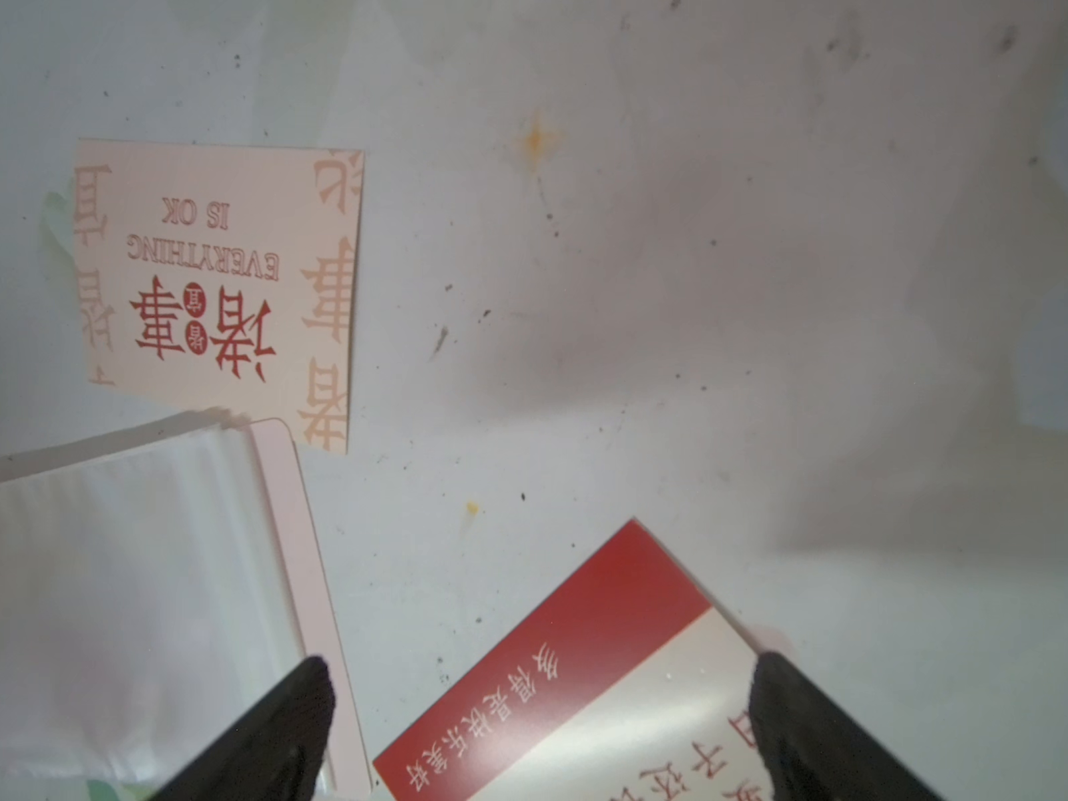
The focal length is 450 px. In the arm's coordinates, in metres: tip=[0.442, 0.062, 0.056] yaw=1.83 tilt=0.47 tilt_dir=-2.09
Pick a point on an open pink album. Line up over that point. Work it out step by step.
Open pink album: pixel (285, 526)
Going straight down, the gripper lands at: (594, 570)
Gap right in the image ≈ -0.126 m
Gap up in the image ≈ -0.002 m
Image right, in the arm's axes = (cos(yaw), sin(yaw)) = (cos(1.83), sin(1.83)) = (-0.256, 0.967)
Image up, in the arm's axes = (-sin(yaw), cos(yaw)) = (-0.967, -0.256)
Move = gap right * image right + gap up * image up = -0.126 * (-0.256, 0.967) + (-0.002) * (-0.967, -0.256) = (0.034, -0.121) m
Target = tip + move = (0.442, 0.062) + (0.034, -0.121) = (0.476, -0.059) m
Distance to move = sqrt(0.034^2 + (-0.121)^2) = 0.126 m
Lined up before moving (within 0.02 m)? 0.126 >= 0.02, so no
